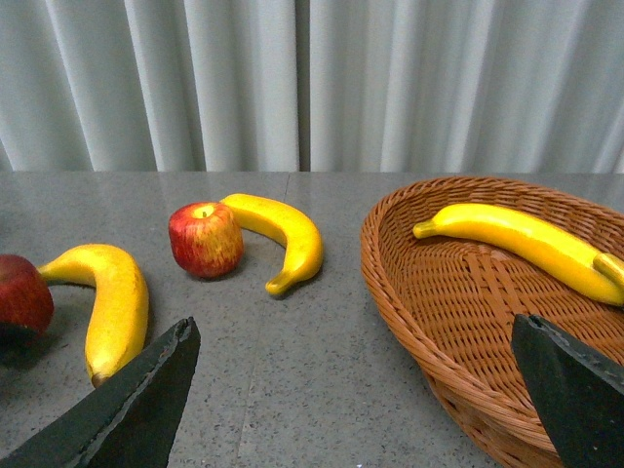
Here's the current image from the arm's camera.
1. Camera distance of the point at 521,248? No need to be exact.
0.38 meters
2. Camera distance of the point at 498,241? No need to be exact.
0.39 meters
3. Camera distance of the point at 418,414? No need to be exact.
0.25 meters
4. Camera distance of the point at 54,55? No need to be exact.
0.59 meters
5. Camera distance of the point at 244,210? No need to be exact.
0.45 meters
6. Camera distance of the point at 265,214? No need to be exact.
0.43 meters
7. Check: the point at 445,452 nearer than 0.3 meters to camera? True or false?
true
